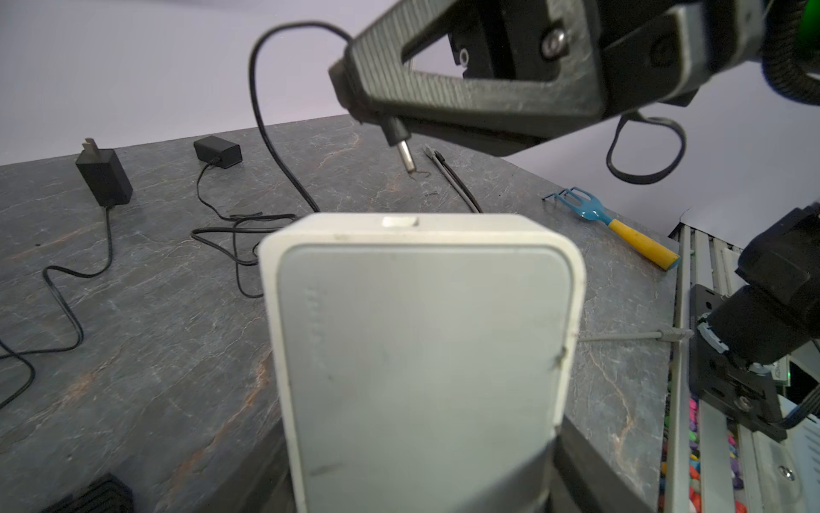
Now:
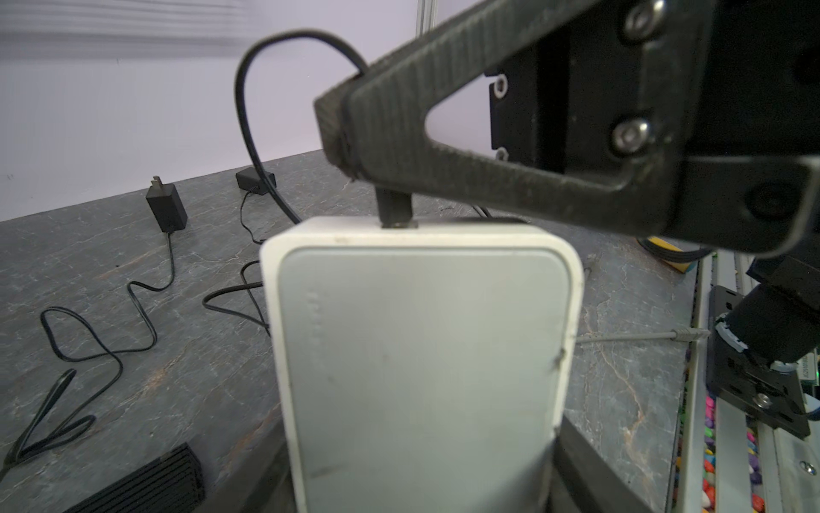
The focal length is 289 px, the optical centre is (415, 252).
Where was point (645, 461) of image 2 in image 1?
[634, 471]
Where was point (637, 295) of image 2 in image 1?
[623, 293]
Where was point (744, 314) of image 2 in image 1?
[725, 314]
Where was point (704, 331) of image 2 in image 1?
[688, 331]
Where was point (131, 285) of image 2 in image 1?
[49, 270]
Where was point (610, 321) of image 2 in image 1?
[597, 319]
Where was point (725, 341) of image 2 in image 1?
[707, 342]
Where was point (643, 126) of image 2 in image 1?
moved
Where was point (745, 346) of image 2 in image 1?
[725, 348]
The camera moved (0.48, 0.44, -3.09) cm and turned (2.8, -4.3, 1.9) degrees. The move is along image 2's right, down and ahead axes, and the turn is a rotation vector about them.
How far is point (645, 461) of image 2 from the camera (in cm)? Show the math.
Same point in image 1: (634, 471)
Lens distortion: small, but non-square pixels can throw off triangulation
Depth ~ 22.8 cm
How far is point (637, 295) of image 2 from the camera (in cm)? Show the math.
Same point in image 1: (623, 293)
Lens distortion: small
Without the rotation = (623, 293) rotated by (-2.8, 4.3, -1.9) degrees = (661, 303)
Parallax in x = 661 - 637 = 24 px
Pixels from centre = 661 - 415 = 246 px
Depth = (focal length * move right - pixels from centre * move ahead) / parallax = (289 * 0.48 - 246 * (-3.09)) / 24 = (138.72 - (-760.14)) / 24 = 898.86 / 24 = 37.5 cm
